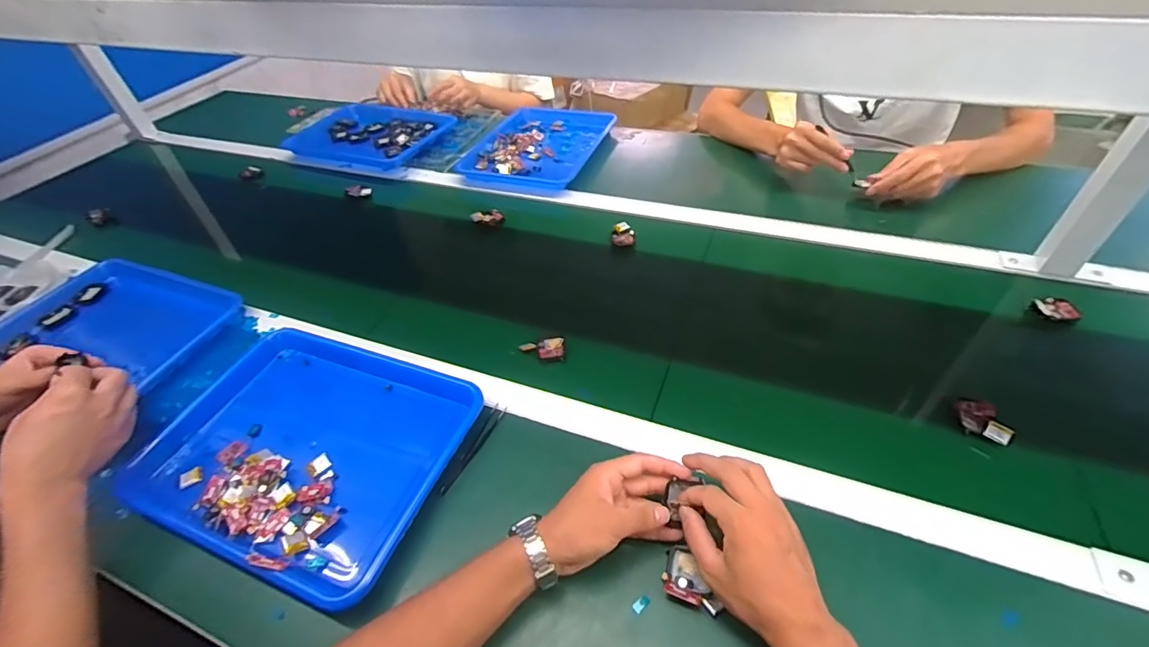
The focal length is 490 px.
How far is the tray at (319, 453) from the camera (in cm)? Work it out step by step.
Opposite edges: (152, 439), (387, 562)
Physical span ≈ 30.2 cm
Span in pixels = √((387 − 152)² + (562 − 439)²) = 265 px
Depth = focal length × physical span / span in pixels = 490 × 30.2 / 265 = 55.8 cm
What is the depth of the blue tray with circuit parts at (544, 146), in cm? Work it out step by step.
Opposite edges: (453, 168), (615, 117)
Physical span ≈ 36.7 cm
Span in pixels = √((615 − 453)² + (168 − 117)²) = 170 px
Depth = focal length × physical span / span in pixels = 490 × 36.7 / 170 = 105.8 cm
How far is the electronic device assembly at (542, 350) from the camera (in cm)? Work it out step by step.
Opposite edges: (518, 350), (565, 348)
Physical span ≈ 6.2 cm
Span in pixels = √((565 − 518)² + (350 − 348)²) = 47 px
Depth = focal length × physical span / span in pixels = 490 × 6.2 / 47 = 64.6 cm
